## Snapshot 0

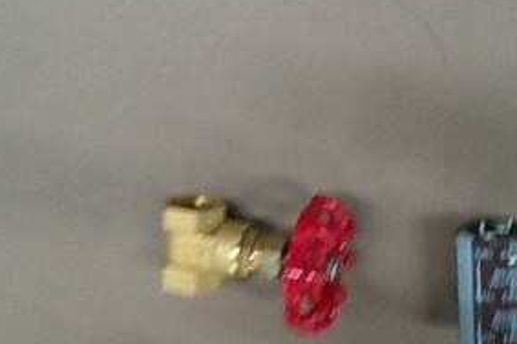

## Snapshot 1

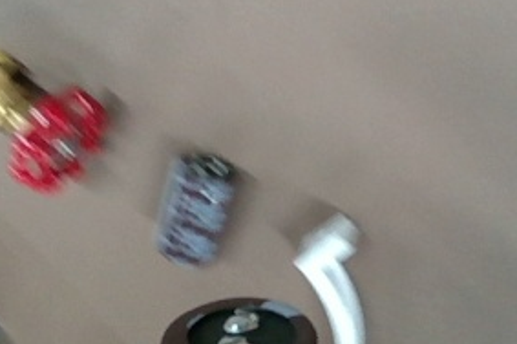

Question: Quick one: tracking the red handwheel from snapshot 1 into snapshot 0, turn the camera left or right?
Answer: right

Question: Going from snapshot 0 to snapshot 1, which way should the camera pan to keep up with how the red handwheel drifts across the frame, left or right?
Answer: left

